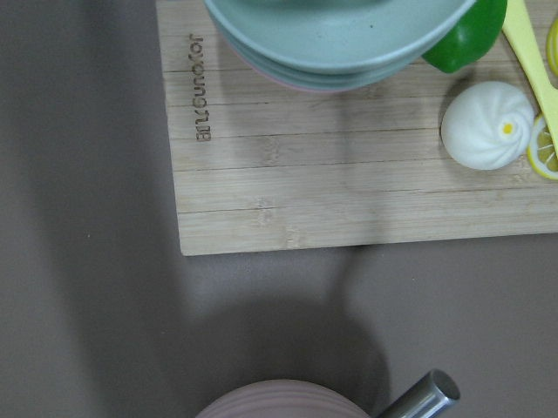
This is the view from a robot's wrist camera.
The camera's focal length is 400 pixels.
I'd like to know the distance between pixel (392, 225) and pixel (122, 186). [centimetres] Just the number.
20.6
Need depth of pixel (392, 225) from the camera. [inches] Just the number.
12.1
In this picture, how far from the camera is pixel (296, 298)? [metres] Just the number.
0.329
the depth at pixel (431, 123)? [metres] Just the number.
0.292
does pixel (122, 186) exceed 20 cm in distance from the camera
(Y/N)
Y
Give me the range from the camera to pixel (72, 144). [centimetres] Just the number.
29.3
